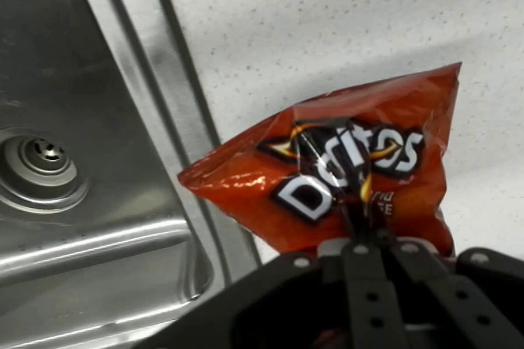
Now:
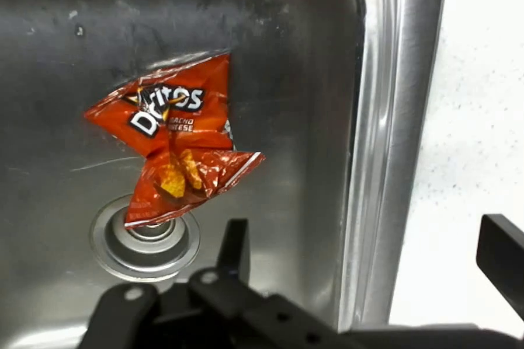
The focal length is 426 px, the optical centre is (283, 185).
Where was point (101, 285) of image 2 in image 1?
[11, 220]
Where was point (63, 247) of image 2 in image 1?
out of view
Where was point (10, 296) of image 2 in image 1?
out of view
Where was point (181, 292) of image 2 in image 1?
on the gripper
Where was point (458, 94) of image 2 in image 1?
out of view
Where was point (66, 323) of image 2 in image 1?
out of view
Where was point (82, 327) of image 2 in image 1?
[7, 259]
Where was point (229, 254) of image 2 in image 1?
on the gripper
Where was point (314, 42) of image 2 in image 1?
out of view
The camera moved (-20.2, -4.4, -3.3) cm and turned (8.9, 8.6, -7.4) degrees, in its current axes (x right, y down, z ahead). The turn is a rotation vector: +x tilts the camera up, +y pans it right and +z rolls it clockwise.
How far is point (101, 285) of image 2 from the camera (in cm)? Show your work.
In image 1: (11, 220)
Lens distortion: small
Without the rotation = (11, 220) rotated by (-8.9, -8.6, 7.4) degrees = (-104, 251)
Parallax in x = -104 - 101 = -205 px
Pixels from centre = -104 - 283 = -387 px
Depth = (focal length * move right - pixels from centre * move ahead) / parallax = (426 * (-20.2) - (-387) * (-3.3)) / (-205) = (-8605.2 - 1277.1) / (-205) = -9882.3 / (-205) = 48.2 cm
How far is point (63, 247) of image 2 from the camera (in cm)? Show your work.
In image 1: out of view, so can't triangulate
Depth by eye ≈ 45.1 cm
